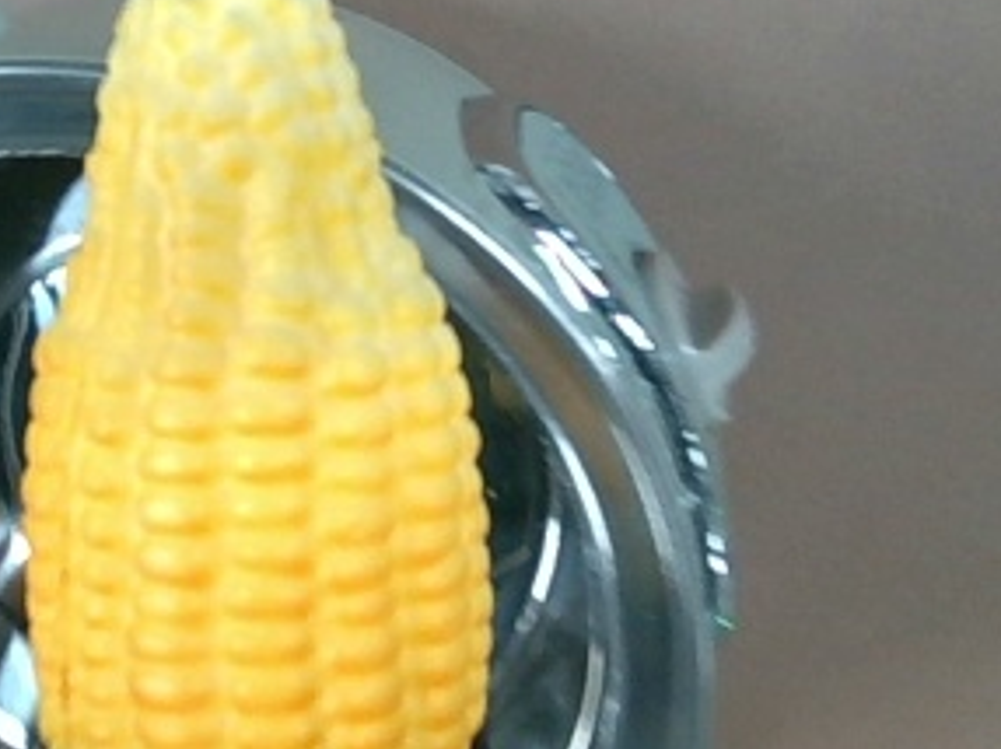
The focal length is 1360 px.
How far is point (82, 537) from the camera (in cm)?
11.9
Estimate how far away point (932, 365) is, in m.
0.359
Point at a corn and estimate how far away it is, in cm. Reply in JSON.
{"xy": [250, 477], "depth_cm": 11.4}
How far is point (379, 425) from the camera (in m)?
0.118
